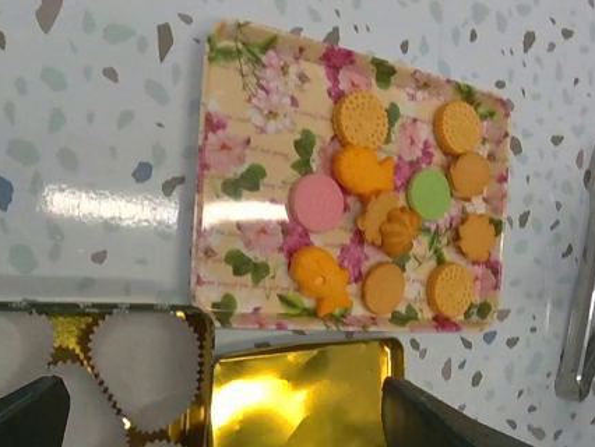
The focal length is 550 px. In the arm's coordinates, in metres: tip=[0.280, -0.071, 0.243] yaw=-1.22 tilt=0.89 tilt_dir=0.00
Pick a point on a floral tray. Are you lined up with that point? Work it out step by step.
Floral tray: at (273, 84)
Going straight down, the gripper lands at: (102, 328)
Offset right in the picture: about 0.127 m
Offset up in the picture: about 0.174 m
Picture right, in the arm's axes = (cos(yaw), sin(yaw)) = (cos(-1.22), sin(-1.22)) = (0.344, -0.939)
Picture up, in the arm's axes = (-sin(yaw), cos(yaw)) = (0.939, 0.344)
Move = offset right * picture right + offset up * picture up = 0.127 * (0.344, -0.939) + 0.174 * (0.939, 0.344) = (0.207, -0.059) m
Target = tip + move = (0.280, -0.071) + (0.207, -0.059) = (0.487, -0.130) m
Distance to move = sqrt(0.207^2 + (-0.059)^2) = 0.215 m
Lined up (within 0.02 m)? 0.215 >= 0.02, so no
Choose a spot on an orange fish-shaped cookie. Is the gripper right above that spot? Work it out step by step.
Orange fish-shaped cookie: at (321, 280)
Going straight down, the gripper lands at: (102, 328)
Offset right in the picture: about 0.164 m
Offset up in the picture: about 0.031 m
Picture right, in the arm's axes = (cos(yaw), sin(yaw)) = (cos(-1.22), sin(-1.22)) = (0.344, -0.939)
Picture up, in the arm's axes = (-sin(yaw), cos(yaw)) = (0.939, 0.344)
Move = offset right * picture right + offset up * picture up = 0.164 * (0.344, -0.939) + 0.031 * (0.939, 0.344) = (0.086, -0.143) m
Target = tip + move = (0.280, -0.071) + (0.086, -0.143) = (0.366, -0.214) m
Distance to move = sqrt(0.086^2 + (-0.143)^2) = 0.167 m
Lined up (within 0.02 m)? 0.167 >= 0.02, so no
